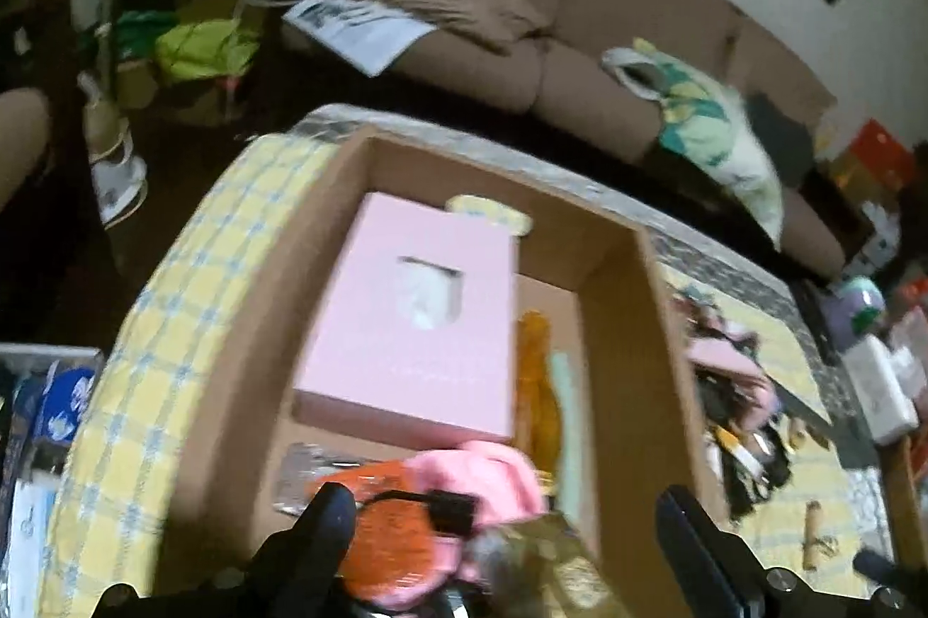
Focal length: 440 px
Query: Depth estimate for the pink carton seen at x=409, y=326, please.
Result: Roughly 24.5 cm.
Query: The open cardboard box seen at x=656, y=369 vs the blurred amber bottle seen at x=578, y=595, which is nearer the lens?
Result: Going with the blurred amber bottle.
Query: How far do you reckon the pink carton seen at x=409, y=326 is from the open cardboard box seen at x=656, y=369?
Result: Roughly 15.1 cm in a straight line.
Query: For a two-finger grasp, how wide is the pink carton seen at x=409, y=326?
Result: Something like 11.7 cm.
